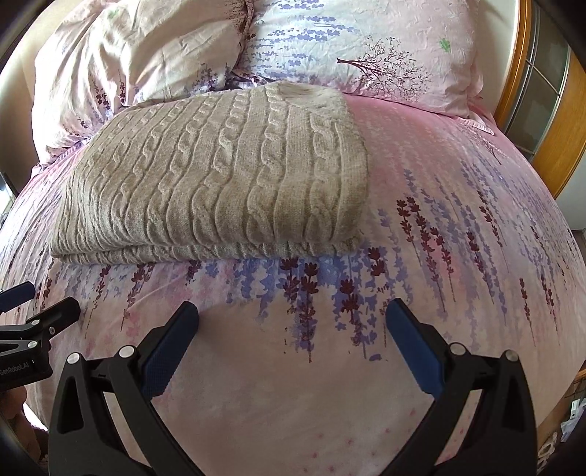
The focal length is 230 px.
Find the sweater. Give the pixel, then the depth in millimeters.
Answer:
[220, 172], 107 millimeters

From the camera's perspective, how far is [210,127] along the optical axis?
5.11 inches

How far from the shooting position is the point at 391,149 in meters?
0.195

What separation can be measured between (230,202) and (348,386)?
0.327 feet

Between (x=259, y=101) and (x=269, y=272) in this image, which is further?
(x=259, y=101)

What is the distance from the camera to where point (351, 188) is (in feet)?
0.304

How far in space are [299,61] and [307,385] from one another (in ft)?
1.106

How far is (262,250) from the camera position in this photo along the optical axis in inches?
4.75

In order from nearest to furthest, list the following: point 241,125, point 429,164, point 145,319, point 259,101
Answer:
1. point 145,319
2. point 241,125
3. point 259,101
4. point 429,164

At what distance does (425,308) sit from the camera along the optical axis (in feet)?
0.349

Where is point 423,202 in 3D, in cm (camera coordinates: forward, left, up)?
(15.5, -10.3, 2.8)

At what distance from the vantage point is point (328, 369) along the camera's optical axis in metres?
0.091

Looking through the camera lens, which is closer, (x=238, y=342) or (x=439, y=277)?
(x=238, y=342)

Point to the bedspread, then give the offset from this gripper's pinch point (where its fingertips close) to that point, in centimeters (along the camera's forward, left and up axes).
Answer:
[458,227], offset (1.2, -12.7, 4.5)

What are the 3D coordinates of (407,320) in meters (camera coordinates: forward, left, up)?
(0.084, -0.050, -0.036)

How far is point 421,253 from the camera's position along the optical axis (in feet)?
0.422

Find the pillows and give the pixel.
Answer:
(139, 62)

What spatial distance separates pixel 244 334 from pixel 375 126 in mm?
244

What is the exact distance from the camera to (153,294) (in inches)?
4.36

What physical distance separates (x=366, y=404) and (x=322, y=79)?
1.120 ft
